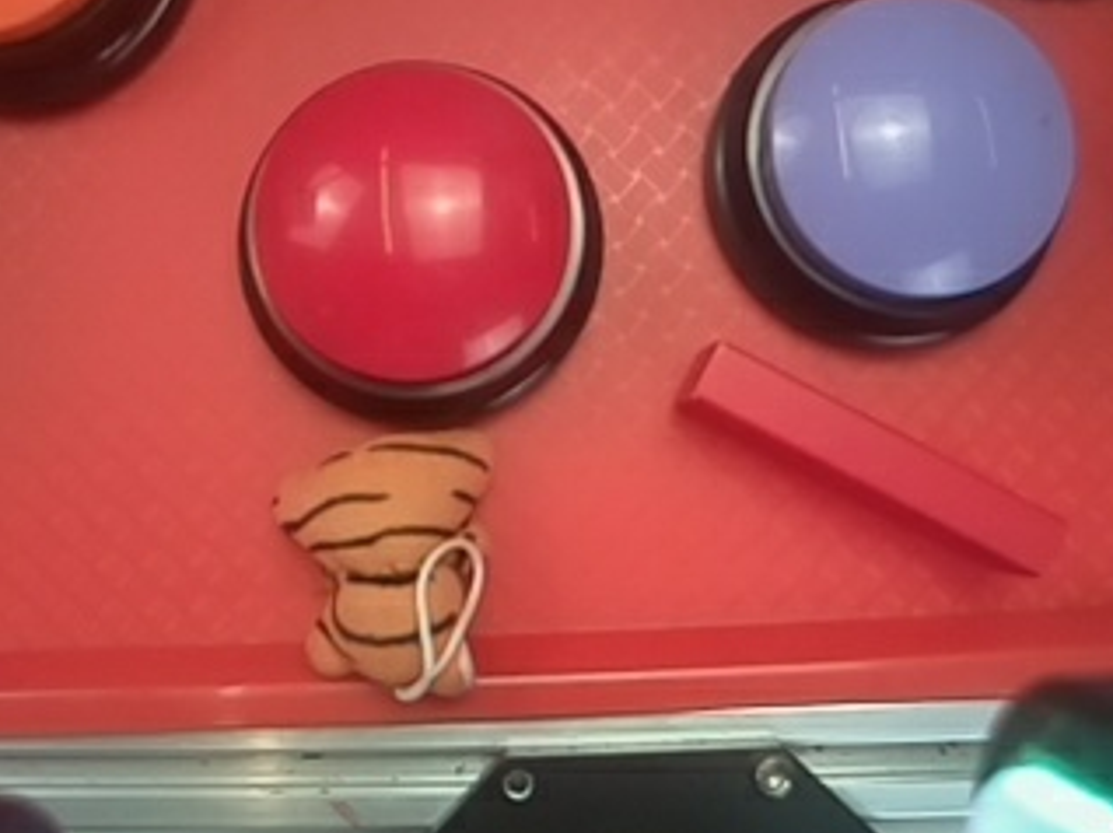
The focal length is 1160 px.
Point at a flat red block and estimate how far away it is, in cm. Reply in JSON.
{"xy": [869, 453], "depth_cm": 26.4}
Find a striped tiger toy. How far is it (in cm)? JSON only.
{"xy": [393, 554], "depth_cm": 25.3}
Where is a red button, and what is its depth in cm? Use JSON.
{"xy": [421, 232], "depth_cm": 25.2}
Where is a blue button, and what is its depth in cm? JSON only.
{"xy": [897, 152], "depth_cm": 25.9}
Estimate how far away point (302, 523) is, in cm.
26.5
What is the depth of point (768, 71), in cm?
26.7
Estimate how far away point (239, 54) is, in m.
0.29
